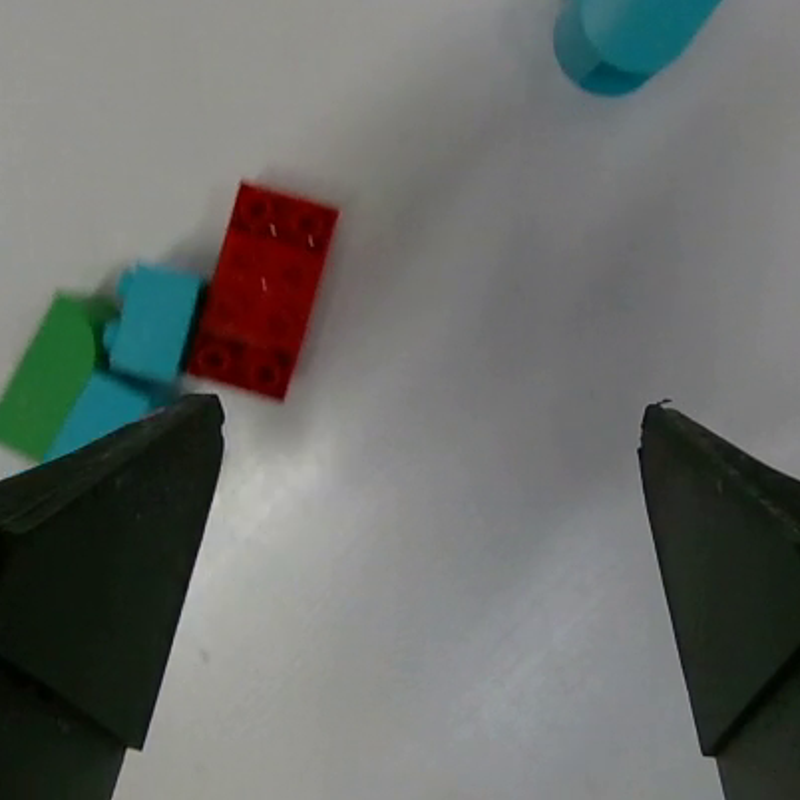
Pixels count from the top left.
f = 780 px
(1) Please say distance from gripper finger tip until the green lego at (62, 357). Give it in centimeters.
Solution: 13.1 cm
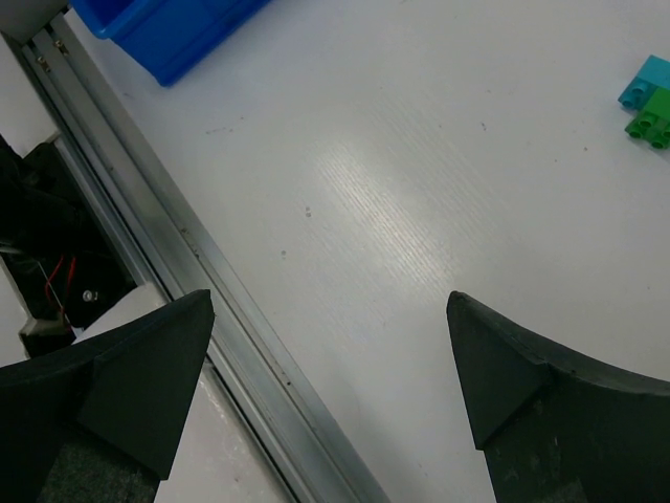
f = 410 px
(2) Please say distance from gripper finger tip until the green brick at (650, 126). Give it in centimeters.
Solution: 27.8 cm
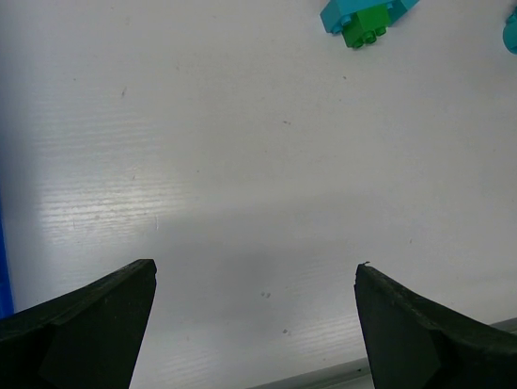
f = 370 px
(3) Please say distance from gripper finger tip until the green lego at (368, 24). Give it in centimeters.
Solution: 29.2 cm
